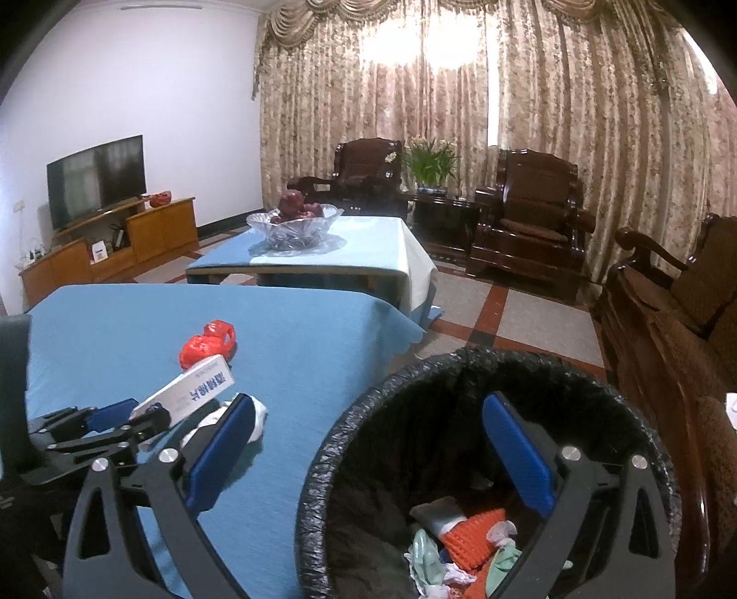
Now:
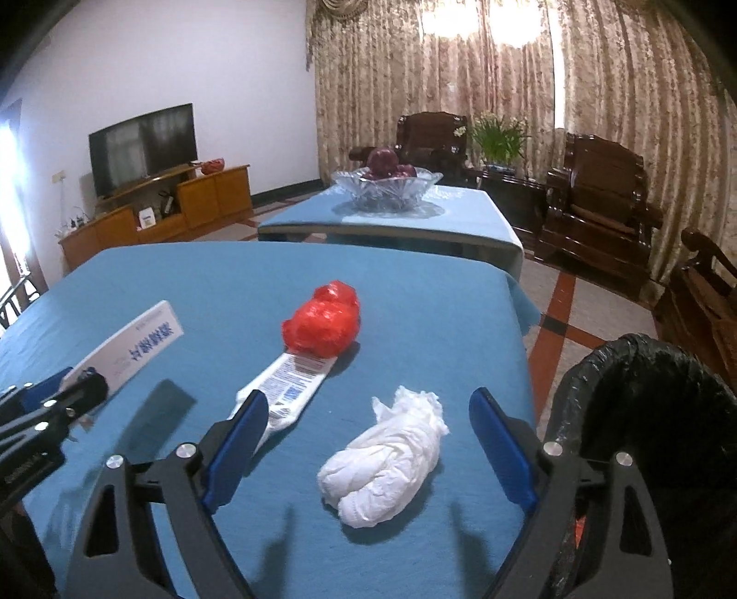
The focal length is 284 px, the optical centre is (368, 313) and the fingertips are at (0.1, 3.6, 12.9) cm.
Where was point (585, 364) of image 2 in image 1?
[392, 379]
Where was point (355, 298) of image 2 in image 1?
[231, 332]
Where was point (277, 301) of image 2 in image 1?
[184, 337]
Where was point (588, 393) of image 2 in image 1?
[382, 402]
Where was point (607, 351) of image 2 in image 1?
[423, 366]
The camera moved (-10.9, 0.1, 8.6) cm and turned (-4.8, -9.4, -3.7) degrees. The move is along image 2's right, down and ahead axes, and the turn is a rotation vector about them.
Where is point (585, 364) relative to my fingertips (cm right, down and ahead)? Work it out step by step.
Match in image 1: (392, 379)
Lens distortion: too large to triangulate
Depth by eye ≈ 17.4 cm
Right of the camera ≈ 17.2 cm
Down from the camera ≈ 4.0 cm
From the fingertips = (right, down, depth) − fingertips = (17.2, 4.0, 17.4) − (0.1, 3.6, 12.9) = (17.1, 0.4, 4.5) cm
Would closing now pinch that exact spot? no
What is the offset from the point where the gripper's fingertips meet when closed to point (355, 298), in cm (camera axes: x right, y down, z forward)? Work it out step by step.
Match in image 1: (231, 332)
Lens distortion: too large to triangulate
Depth by eye ≈ 26.9 cm
Right of the camera = (x − centre x) × depth ÷ focal length = (355 − 368) × 26.9 ÷ 284 = -1.2 cm
Down from the camera = (y − centre y) × depth ÷ focal length = (298 − 313) × 26.9 ÷ 284 = -1.4 cm
From the fingertips = (right, down, depth) − fingertips = (-1.2, -1.4, 26.9) − (0.1, 3.6, 12.9) = (-1.3, -5.0, 14.0) cm
Would closing now pinch that exact spot? no
